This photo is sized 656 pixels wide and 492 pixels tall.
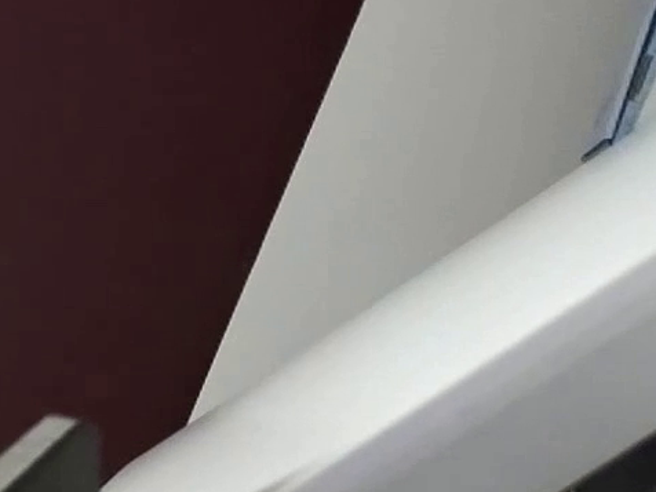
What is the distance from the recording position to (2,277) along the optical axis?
4.707ft

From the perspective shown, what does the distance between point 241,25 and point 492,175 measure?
470 mm

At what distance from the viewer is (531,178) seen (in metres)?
1.332

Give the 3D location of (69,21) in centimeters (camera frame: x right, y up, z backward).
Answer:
(-41.0, 36.3, -147.6)

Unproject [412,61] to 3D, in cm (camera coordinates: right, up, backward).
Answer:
(10.7, 25.2, -136.4)

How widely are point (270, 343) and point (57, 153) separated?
47.9 cm

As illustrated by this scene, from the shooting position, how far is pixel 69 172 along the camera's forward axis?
146.3 cm

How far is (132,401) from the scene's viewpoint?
1450 millimetres

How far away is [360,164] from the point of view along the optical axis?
1339 millimetres

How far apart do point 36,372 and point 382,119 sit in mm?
647

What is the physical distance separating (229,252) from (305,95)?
0.275 meters

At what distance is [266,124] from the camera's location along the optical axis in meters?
1.516

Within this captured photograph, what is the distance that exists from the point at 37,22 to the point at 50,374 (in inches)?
22.30

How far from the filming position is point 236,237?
4.911ft

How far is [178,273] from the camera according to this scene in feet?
4.851

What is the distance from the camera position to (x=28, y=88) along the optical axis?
4.787ft

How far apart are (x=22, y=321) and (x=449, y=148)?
686mm

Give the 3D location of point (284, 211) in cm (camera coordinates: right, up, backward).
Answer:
(-6.2, 4.7, -132.7)
